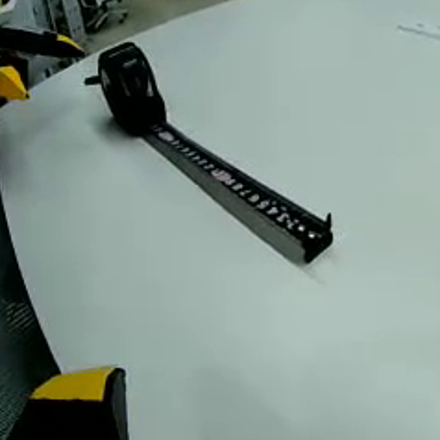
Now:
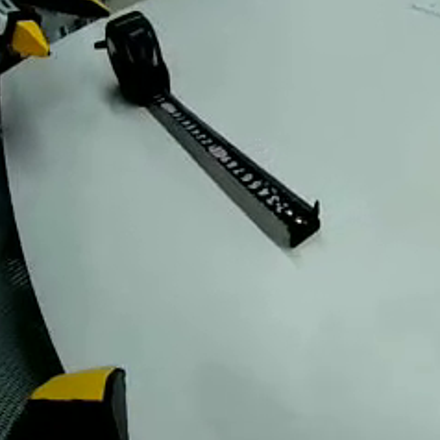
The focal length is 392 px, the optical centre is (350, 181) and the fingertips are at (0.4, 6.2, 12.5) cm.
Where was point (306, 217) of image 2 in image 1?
[318, 232]
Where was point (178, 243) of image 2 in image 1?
[186, 265]
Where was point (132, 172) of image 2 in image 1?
[133, 200]
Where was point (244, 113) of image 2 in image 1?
[244, 138]
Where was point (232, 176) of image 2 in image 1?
[238, 197]
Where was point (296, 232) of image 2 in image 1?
[310, 246]
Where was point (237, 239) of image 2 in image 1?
[245, 256]
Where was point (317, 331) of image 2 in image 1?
[324, 344]
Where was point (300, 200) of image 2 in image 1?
[311, 215]
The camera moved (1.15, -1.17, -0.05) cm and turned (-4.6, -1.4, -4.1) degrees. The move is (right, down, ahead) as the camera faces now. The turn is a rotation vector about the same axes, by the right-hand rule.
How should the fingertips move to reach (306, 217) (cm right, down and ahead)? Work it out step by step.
In image 1: (318, 232)
Lens distortion: small
Corrected for the turn = (318, 232) rotated by (4.6, 1.4, 4.1) degrees = (325, 198)
Parallax in x = 325 − 306 = 19 px
Pixels from centre = 325 − 350 = -25 px
Depth = (focal length × move right − pixels from centre × move ahead) ÷ parallax = (392 × 1.15 − (-25) × (-0.05)) ÷ 19 = (450.8 − 1.25) ÷ 19 = 449.55 ÷ 19 = 23.7 cm
Right of the camera = (x − centre x) × depth ÷ focal length = (306 − 350) × 23.7 ÷ 392 = -2.7 cm
Down from the camera = (y − centre y) × depth ÷ focal length = (217 − 181) × 23.7 ÷ 392 = 2.2 cm
From the fingertips = (right, down, depth) − fingertips = (-2.7, 2.2, 23.7) − (0.4, 6.2, 12.5) = (-3.1, -4.0, 11.2) cm
Would the fingertips close on that exact spot? no
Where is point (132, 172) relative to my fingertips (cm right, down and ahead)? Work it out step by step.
In image 1: (133, 200)
Lens distortion: too large to triangulate
Estimated depth ≈ 28.1 cm
Right of the camera ≈ -17.5 cm
Down from the camera ≈ -0.7 cm
From the fingertips = (right, down, depth) − fingertips = (-17.5, -0.7, 28.1) − (0.4, 6.2, 12.5) = (-17.9, -6.9, 15.6) cm
Would the fingertips close on that exact spot? no
